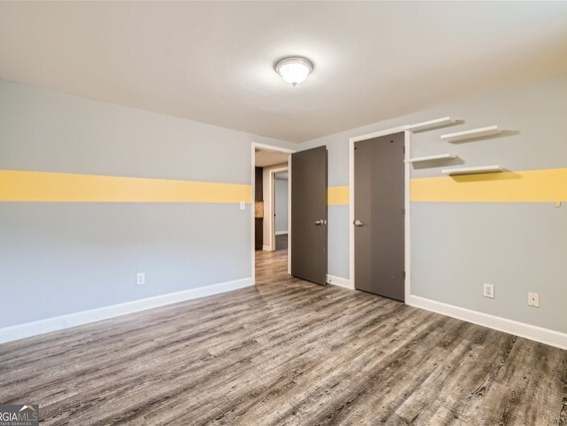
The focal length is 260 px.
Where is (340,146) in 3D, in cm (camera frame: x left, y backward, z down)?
(-89, -402, -104)

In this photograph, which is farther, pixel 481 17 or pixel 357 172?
pixel 357 172

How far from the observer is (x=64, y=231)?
2.72m

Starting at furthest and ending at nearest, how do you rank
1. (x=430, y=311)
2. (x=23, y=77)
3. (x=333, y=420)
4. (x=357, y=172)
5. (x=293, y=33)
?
(x=357, y=172) → (x=430, y=311) → (x=23, y=77) → (x=293, y=33) → (x=333, y=420)

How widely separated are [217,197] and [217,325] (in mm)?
1759

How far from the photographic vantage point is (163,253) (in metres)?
3.31

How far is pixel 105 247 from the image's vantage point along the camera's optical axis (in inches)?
115

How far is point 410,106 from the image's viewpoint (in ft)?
9.61

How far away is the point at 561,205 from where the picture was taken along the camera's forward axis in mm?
2166

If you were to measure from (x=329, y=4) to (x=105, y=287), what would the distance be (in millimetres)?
3308

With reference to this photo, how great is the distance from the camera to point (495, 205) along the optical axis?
2.52 m

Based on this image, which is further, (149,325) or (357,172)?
(357,172)

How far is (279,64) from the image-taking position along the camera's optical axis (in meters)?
2.10

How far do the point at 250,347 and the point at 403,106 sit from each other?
2.98m

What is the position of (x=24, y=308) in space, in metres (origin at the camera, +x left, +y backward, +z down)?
(2.41, -2.55, 0.89)

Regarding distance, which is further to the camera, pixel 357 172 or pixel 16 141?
pixel 357 172

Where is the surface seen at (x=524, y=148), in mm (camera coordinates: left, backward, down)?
(-2267, -2352, -607)

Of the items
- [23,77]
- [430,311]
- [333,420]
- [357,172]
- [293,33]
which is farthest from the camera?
[357,172]

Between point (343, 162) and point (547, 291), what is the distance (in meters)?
2.71

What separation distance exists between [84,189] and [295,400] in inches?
112

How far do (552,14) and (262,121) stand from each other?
2755 mm

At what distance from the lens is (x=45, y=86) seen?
2578mm

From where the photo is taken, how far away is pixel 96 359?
7.09ft
